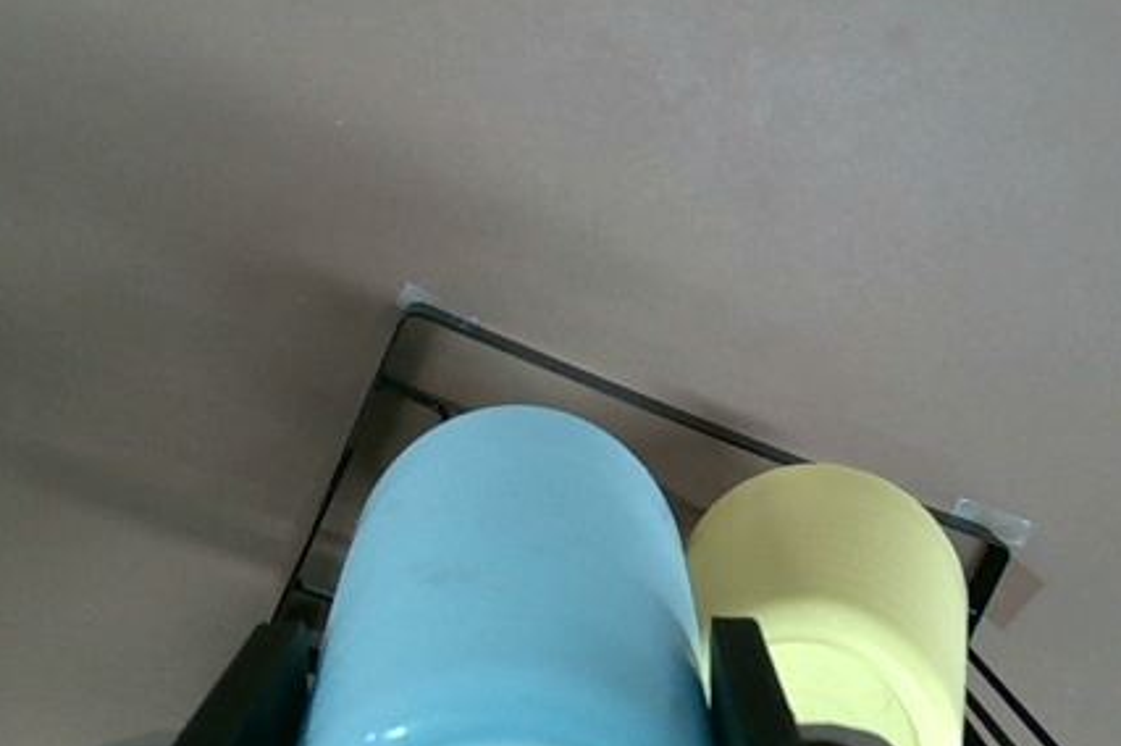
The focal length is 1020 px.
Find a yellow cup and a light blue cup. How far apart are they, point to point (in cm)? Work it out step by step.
Yellow cup: pixel (823, 555), depth ≈ 23.2 cm
Light blue cup: pixel (507, 734), depth ≈ 11.4 cm
Difference in the image plane ≈ 6.5 cm
Depth difference = 23.2 - 11.4 = 11.8 cm
Total distance = √(difference in the image plane² + depth difference²) = √(6.5² + 11.8²) = 13.5 cm
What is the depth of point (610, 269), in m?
0.340
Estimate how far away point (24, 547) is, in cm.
34.1
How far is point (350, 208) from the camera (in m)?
0.329
